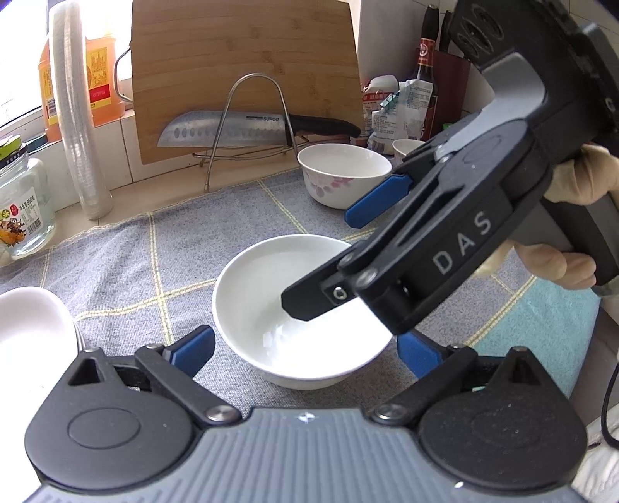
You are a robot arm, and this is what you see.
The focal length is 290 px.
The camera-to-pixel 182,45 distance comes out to 0.273 m.
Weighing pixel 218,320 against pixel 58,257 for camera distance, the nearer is pixel 218,320.
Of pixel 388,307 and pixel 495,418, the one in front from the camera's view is pixel 495,418.
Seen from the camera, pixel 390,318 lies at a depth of 0.078 m.
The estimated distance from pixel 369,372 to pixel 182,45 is 0.422 m.
